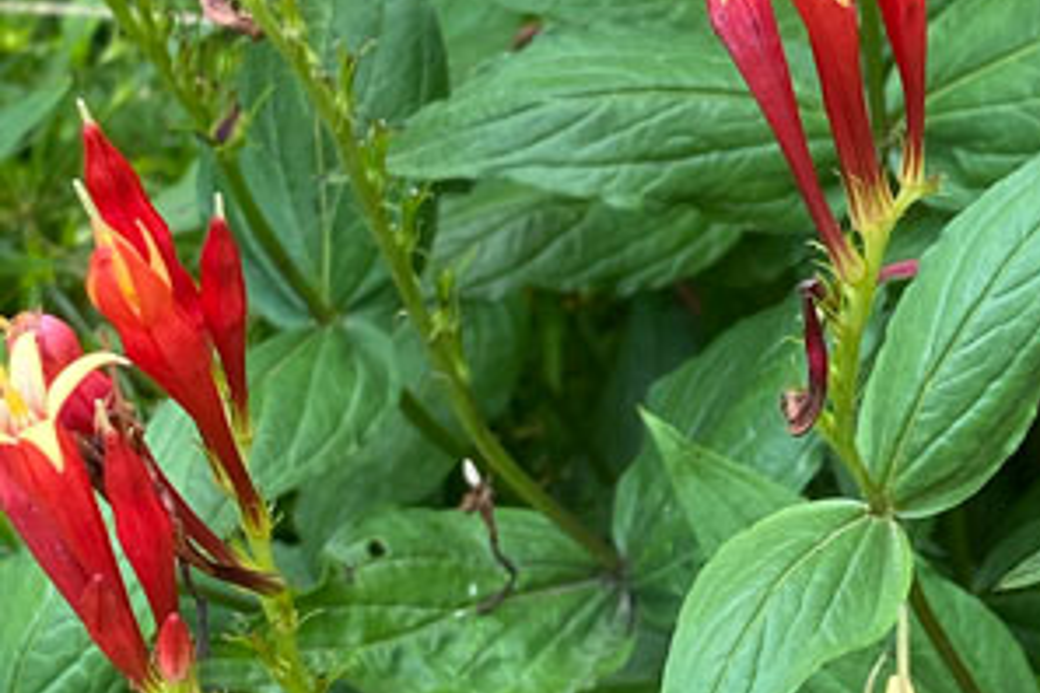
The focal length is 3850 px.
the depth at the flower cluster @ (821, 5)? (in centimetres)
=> about 39.3cm
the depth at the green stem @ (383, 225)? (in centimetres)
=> about 45.6cm
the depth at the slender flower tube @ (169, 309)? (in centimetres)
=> about 39.6cm
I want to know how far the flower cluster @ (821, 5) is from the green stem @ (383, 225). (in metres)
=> about 0.083m
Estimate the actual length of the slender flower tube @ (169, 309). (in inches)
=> about 1.8in
